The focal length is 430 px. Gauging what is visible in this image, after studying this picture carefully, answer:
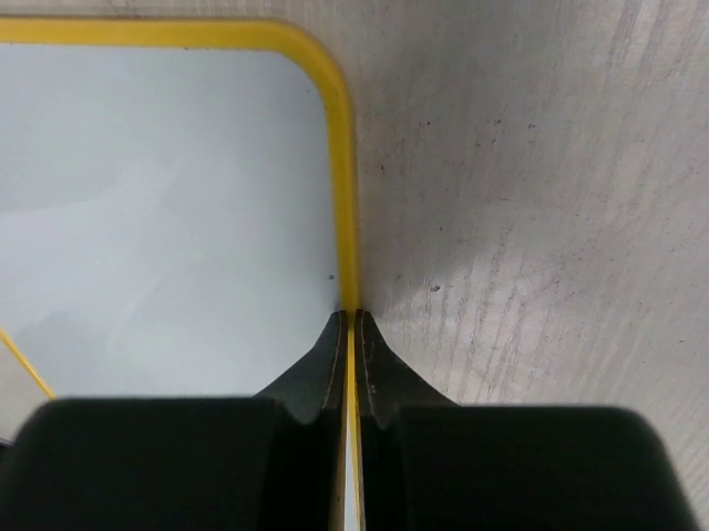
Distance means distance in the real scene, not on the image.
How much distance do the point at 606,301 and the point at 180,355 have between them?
17.6 cm

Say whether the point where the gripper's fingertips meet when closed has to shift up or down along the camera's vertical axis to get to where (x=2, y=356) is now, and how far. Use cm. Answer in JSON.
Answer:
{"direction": "down", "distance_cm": 3.5}

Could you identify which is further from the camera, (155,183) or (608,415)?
(155,183)

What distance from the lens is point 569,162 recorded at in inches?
3.96

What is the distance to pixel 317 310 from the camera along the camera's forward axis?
0.515 ft

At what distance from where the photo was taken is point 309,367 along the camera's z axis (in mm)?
94

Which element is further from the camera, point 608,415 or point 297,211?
point 297,211

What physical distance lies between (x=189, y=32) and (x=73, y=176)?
0.075 meters

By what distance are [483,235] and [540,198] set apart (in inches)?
0.70

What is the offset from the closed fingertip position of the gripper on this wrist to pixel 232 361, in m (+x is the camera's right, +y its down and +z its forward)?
(-0.054, 0.023, 0.044)

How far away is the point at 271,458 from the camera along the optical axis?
0.035m

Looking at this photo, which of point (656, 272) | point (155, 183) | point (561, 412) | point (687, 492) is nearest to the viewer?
point (561, 412)

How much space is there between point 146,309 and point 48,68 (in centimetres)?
9.7

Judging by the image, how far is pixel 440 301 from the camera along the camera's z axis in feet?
0.455

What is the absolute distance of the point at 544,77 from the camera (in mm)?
92

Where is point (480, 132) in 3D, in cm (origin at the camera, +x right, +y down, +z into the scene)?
(3.0, -3.3, 10.2)

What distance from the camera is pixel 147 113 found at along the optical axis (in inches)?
4.89

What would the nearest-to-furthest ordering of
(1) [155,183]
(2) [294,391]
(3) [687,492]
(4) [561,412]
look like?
1. (4) [561,412]
2. (2) [294,391]
3. (1) [155,183]
4. (3) [687,492]

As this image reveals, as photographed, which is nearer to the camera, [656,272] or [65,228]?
[656,272]

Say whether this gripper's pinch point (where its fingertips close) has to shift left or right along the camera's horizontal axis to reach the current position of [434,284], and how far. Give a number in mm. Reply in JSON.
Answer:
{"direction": "right", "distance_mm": 26}

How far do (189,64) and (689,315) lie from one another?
15.0 cm

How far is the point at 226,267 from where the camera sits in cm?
15.5

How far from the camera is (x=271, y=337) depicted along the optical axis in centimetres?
17.4

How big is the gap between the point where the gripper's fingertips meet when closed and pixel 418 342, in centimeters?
2.5

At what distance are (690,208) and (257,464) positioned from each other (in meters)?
0.113

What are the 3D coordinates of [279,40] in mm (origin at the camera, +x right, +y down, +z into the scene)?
(-18, -55, 102)

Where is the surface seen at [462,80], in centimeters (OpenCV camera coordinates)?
(2.4, -4.3, 9.6)
